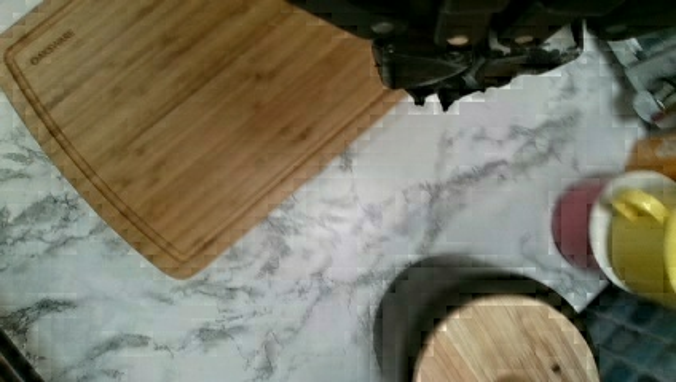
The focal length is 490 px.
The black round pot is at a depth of 41 cm.
